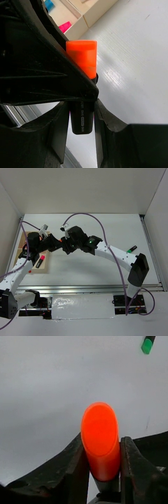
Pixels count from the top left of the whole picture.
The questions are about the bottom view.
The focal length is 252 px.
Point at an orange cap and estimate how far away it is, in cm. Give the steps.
Pixel: (100, 438)
Edge pixels: (83, 443), (118, 440)
Apparent span = sqrt((118 - 83)^2 + (443 - 440)^2) = 35 px
Real span ≈ 1.6 cm
Distance = focal length * real span / apparent span = 252 * 1.6 / 35 = 11.5 cm
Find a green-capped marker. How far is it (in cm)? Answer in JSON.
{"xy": [149, 338], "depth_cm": 64.4}
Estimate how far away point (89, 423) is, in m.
0.112
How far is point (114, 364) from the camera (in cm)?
53.4
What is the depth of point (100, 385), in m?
0.493
